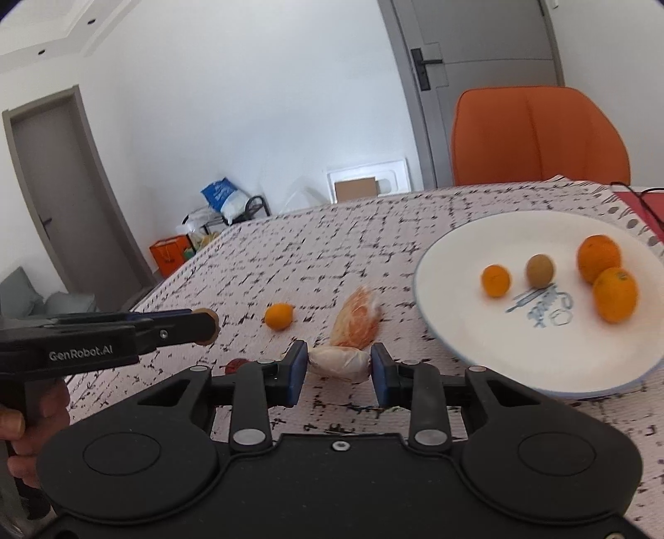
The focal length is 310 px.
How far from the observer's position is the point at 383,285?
28.2 cm

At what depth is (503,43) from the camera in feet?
3.491

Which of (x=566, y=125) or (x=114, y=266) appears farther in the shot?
(x=114, y=266)

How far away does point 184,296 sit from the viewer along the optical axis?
380mm

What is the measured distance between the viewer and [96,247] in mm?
2004

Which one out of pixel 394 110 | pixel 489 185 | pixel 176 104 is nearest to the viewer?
pixel 489 185

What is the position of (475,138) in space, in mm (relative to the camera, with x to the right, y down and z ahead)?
(292, -294, 581)

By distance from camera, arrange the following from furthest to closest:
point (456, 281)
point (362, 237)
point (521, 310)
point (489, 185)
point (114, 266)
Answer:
point (114, 266) → point (489, 185) → point (362, 237) → point (456, 281) → point (521, 310)

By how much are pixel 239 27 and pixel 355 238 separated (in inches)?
72.05

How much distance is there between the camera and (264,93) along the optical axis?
5.148ft

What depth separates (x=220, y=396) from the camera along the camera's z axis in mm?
85

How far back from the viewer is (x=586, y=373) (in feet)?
0.429

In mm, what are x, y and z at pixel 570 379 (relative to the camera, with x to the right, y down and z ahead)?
(124, 58, 126)

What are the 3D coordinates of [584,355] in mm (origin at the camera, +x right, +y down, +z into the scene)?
(155, 52, 148)

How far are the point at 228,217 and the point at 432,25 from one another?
1617 mm

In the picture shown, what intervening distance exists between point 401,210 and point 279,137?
5.098 ft

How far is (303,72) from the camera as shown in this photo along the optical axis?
57.24 inches

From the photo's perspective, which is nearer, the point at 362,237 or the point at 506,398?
the point at 506,398

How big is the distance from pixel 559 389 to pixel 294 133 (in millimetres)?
1835

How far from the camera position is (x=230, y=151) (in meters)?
1.839

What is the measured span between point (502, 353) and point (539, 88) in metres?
0.765

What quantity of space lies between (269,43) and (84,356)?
1.889 m

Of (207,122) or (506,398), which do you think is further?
(207,122)
